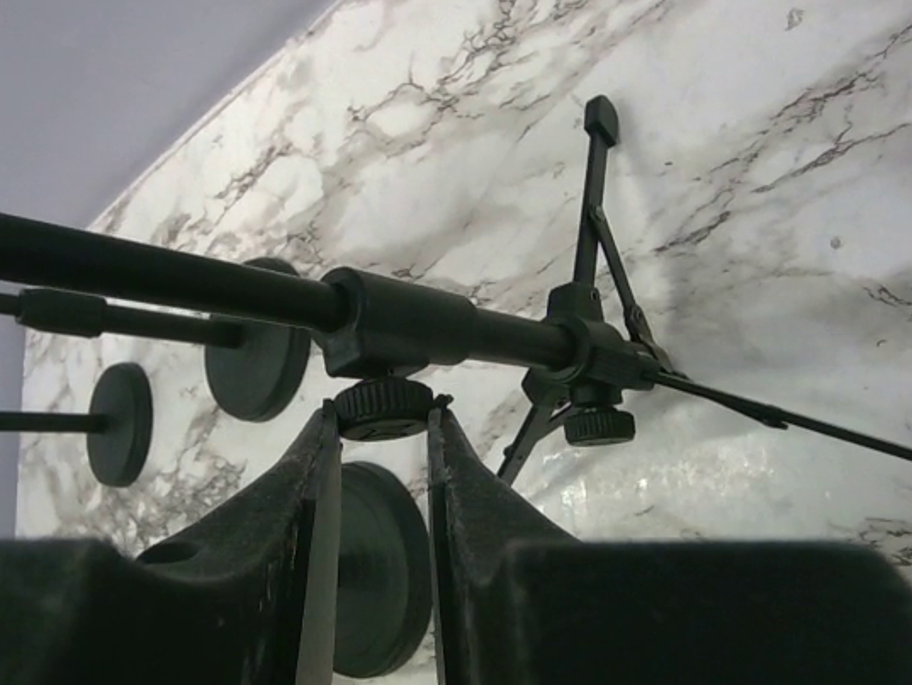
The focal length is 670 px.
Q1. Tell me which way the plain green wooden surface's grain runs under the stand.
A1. It's not green wood; it's white with marble-like veins.

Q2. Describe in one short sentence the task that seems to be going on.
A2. The gripper seems to be grasping or turning a knob on a black stand.

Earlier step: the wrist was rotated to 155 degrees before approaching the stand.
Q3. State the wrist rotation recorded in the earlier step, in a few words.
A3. 155 degrees

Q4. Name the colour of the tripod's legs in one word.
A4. Black

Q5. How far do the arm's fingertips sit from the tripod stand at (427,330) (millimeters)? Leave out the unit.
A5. 23

